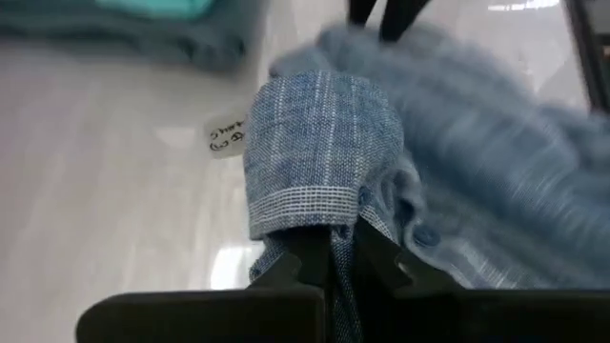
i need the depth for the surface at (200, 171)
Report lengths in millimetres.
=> roughly 242 millimetres
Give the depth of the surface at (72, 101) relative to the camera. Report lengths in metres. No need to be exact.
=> roughly 0.27 metres
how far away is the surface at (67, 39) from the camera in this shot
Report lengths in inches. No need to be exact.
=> roughly 11 inches
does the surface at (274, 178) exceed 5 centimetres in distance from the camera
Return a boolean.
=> true
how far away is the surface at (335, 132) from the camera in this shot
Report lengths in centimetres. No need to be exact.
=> roughly 10 centimetres
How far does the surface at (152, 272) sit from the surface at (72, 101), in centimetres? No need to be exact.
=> roughly 17 centimetres
